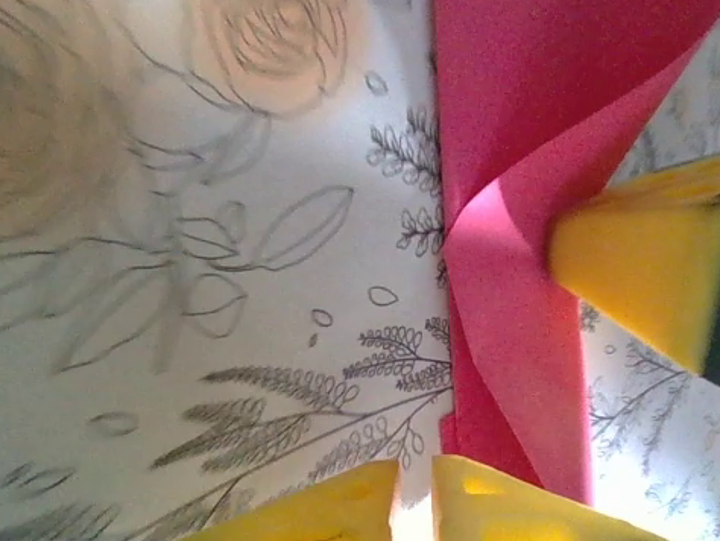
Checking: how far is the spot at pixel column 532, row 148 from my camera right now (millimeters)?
123

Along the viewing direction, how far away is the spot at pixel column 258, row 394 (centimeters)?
9.5

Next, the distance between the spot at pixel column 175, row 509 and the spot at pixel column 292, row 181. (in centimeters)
5.2

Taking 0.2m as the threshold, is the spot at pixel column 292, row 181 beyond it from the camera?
no

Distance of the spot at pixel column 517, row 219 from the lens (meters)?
0.125

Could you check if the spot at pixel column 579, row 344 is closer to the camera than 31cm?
yes

